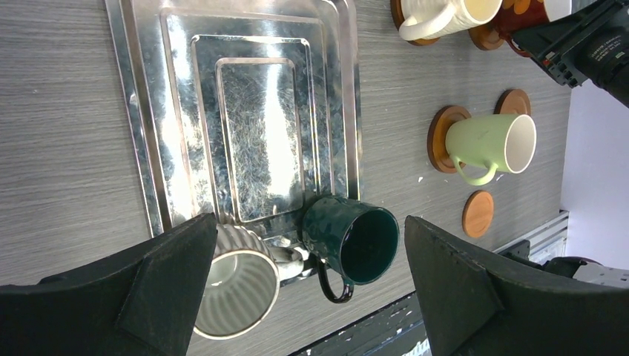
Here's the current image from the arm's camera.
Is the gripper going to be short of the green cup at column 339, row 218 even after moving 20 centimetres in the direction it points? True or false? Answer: False.
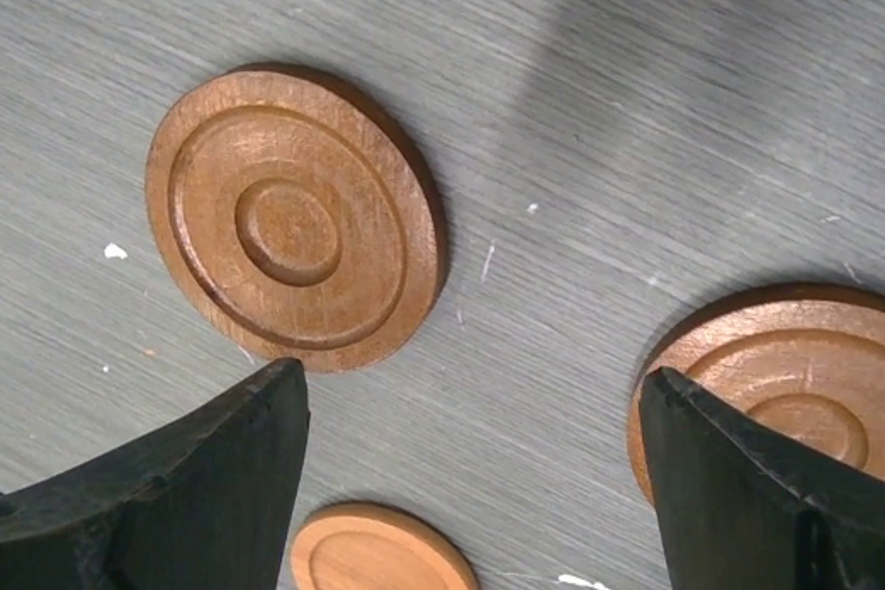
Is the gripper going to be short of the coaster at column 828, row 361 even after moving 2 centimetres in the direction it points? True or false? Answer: True.
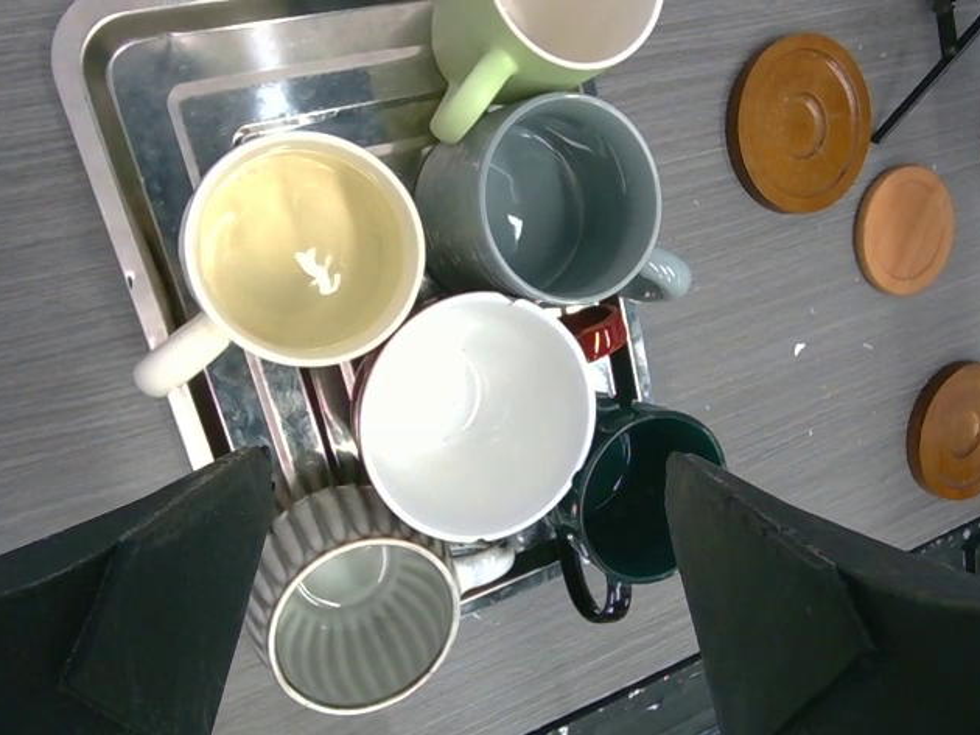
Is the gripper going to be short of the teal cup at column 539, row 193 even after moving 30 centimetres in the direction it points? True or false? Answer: False.
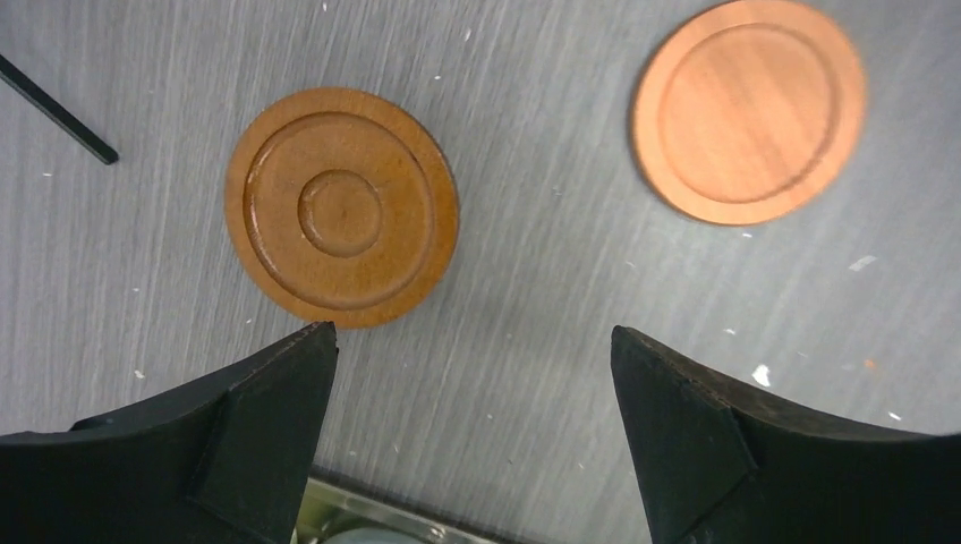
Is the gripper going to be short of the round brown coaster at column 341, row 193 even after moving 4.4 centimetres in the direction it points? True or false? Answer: True.
